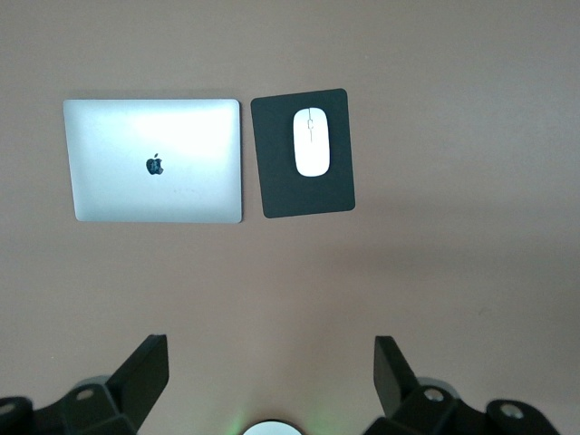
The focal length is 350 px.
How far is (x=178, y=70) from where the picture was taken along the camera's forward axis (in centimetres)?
59.0

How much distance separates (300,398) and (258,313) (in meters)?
0.200

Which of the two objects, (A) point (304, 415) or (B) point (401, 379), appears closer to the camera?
(B) point (401, 379)

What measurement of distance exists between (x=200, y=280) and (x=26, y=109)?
0.426m

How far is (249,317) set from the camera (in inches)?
26.49

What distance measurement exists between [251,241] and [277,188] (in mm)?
108

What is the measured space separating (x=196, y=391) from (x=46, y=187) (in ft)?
1.589

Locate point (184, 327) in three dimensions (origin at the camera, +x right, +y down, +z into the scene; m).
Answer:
(-0.211, 0.206, 0.680)

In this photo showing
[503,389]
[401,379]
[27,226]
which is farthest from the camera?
[503,389]

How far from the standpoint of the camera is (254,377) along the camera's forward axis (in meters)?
0.696

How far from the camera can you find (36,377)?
0.707m

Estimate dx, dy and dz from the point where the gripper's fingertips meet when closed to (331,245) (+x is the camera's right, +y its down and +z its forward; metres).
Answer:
(0.080, -0.019, 0.478)

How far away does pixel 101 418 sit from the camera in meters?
0.091

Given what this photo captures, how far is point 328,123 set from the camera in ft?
1.973

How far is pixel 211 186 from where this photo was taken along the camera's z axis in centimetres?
61.9

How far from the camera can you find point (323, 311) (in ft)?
2.189

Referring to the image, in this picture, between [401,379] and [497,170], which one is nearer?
[401,379]

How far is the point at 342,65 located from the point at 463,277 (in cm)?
43.8

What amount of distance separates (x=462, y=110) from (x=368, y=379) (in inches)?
20.87

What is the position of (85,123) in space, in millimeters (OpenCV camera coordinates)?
(-360, -170, 606)

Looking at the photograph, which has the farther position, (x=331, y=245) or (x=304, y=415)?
(x=304, y=415)

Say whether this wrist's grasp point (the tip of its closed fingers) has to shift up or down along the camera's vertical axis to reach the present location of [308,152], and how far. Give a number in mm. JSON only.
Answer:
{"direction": "up", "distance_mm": 178}

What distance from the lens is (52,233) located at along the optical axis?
649 mm

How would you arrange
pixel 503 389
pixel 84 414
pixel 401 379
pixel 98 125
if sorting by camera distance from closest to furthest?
1. pixel 84 414
2. pixel 401 379
3. pixel 98 125
4. pixel 503 389

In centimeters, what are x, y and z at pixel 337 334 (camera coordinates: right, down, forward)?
(8.6, 21.8, 67.6)

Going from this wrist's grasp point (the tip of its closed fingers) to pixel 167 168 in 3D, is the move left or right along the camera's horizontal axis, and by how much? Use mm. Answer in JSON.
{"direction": "left", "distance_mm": 210}

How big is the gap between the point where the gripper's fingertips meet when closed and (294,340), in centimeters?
54.3
